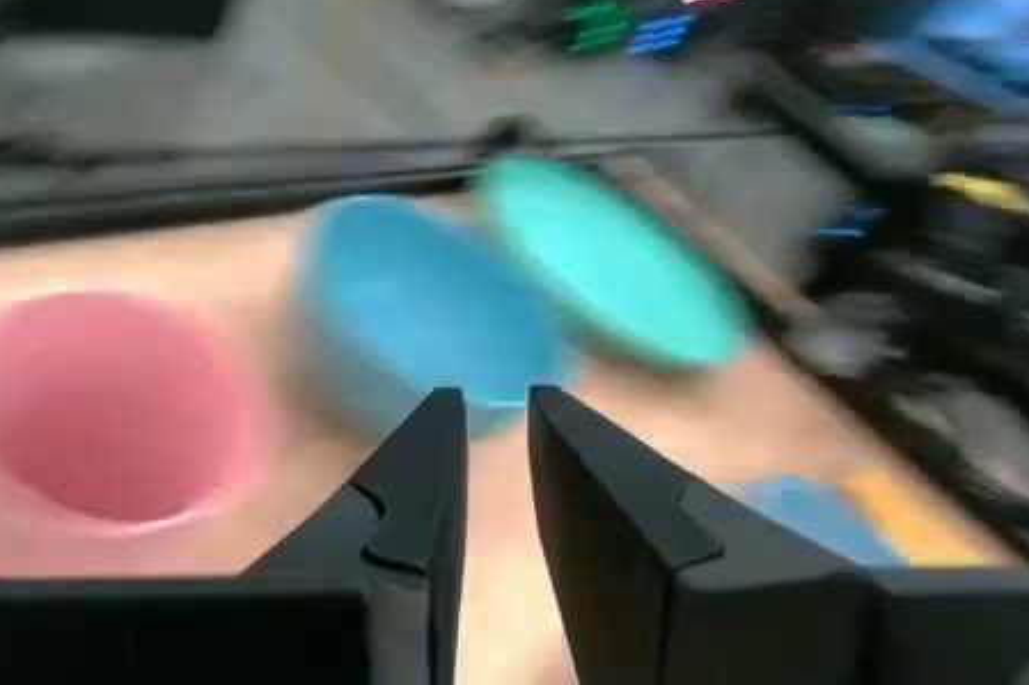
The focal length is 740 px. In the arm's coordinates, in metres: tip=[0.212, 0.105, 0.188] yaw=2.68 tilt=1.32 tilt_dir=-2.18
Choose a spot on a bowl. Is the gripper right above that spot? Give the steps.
Bowl: at (427, 319)
Going straight down, the gripper lands: below the image
Offset right in the image ≈ 0.090 m
Offset up in the image ≈ 0.265 m
Image right, in the arm's axes = (cos(yaw), sin(yaw)) = (cos(2.68), sin(2.68)) = (-0.895, 0.445)
Image up, in the arm's axes = (-sin(yaw), cos(yaw)) = (-0.445, -0.895)
Move = offset right × image right + offset up × image up = 0.090 × (-0.895, 0.445) + 0.265 × (-0.445, -0.895) = (-0.198, -0.197) m
Target = tip + move = (0.212, 0.105) + (-0.198, -0.197) = (0.014, -0.092) m
Distance to move = √((-0.198)² + (-0.197)²) = 0.279 m
Lined up (within 0.02 m)? 0.279 ≥ 0.02, so no
